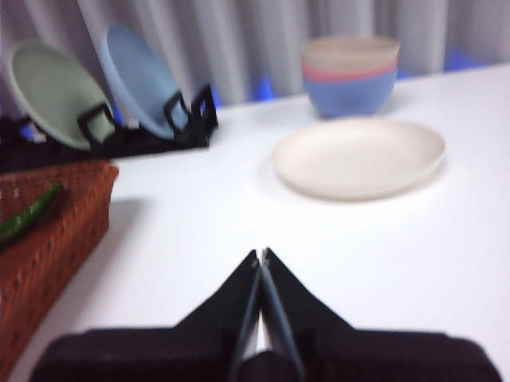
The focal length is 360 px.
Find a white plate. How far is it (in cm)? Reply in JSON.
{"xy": [358, 155], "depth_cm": 46.4}
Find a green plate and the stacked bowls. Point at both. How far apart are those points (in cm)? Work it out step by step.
Green plate: pixel (49, 94), depth ≈ 59.2 cm
Stacked bowls: pixel (350, 76), depth ≈ 51.5 cm
Gap across the image ≈ 47.5 cm
Depth gap = 59.2 − 51.5 = 7.7 cm
Distance = √(gap across the image² + depth gap²) = √(47.5² + 7.7²) = 48.1 cm
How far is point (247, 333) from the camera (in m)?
0.093
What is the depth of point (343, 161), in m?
0.456
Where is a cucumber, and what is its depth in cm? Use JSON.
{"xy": [30, 212], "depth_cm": 39.0}
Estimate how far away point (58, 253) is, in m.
0.283
